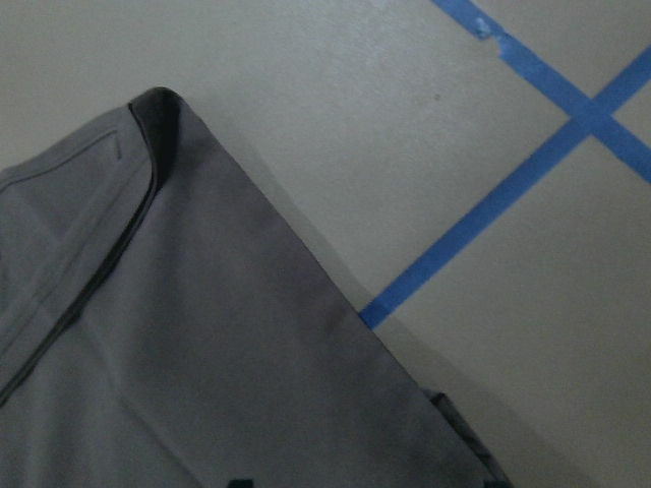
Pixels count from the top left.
1. closer to camera: the spot at <522, 423> or the spot at <99, 352>?
The spot at <522, 423>
2. How distant is the spot at <522, 423> from the spot at <153, 223> (cm)?
20.1 cm
3. Check the photo: how much farther is the spot at <153, 223> than the spot at <551, 81> (cm)?
6.2 cm
4. Depth to the spot at <118, 137>, please. In cm, please.
26.5 cm
5. I want to know how far the spot at <132, 443> is from the camera. In cm, please.
24.3 cm
6. The spot at <99, 352> and the spot at <118, 137>: distance (cm)?
11.9 cm
7. Say the depth of the spot at <194, 174>. In cm, please.
24.5 cm
